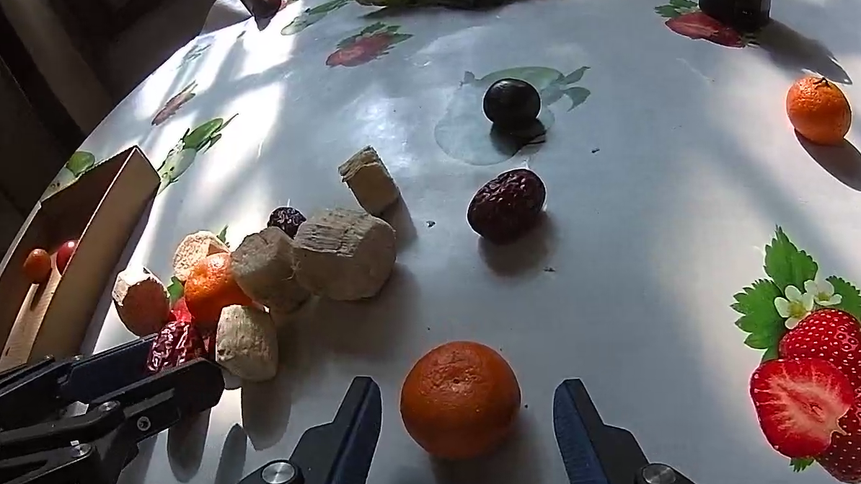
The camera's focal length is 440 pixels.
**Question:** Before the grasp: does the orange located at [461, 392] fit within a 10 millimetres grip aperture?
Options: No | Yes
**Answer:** No

